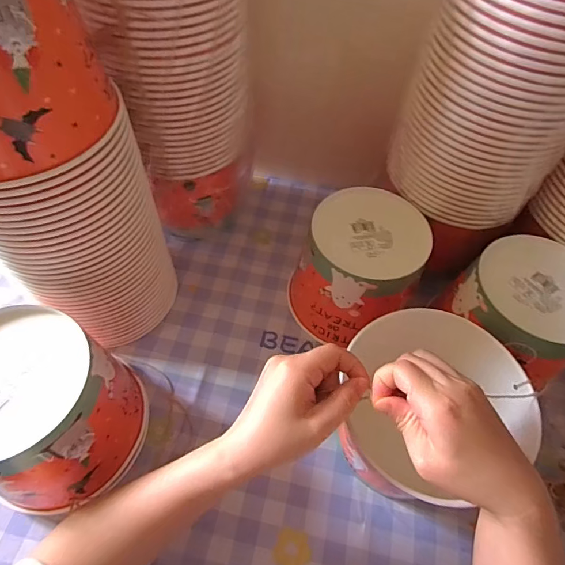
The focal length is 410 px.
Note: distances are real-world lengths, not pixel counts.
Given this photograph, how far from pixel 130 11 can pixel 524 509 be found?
452 millimetres

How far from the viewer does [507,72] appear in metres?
0.316

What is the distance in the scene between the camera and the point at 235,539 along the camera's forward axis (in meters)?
0.393

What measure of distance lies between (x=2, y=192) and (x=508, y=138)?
0.407 metres

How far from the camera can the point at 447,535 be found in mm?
404

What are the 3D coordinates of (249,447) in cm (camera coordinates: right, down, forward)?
(-2.3, 11.2, 27.8)

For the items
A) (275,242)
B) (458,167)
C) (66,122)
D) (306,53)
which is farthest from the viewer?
(306,53)

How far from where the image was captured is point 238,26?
379mm

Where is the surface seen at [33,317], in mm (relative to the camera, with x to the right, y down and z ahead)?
(-217, 30, 353)

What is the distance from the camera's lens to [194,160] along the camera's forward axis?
17.88 inches

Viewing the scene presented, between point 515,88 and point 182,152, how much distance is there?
0.316m

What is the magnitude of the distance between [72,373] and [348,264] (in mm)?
270

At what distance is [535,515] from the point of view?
24.7 centimetres

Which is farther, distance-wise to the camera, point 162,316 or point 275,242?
point 275,242

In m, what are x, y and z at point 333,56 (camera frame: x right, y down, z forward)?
(0.123, -0.547, 0.977)

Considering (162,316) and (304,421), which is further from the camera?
(162,316)

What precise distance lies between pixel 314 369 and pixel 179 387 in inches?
9.65

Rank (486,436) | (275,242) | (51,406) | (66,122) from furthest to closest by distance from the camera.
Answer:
(275,242) → (51,406) → (66,122) → (486,436)

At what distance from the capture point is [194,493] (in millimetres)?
287

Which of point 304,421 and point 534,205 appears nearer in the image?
point 304,421

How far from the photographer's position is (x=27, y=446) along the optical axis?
0.294m

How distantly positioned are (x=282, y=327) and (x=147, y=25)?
0.350 metres

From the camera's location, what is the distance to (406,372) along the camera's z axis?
0.895 feet
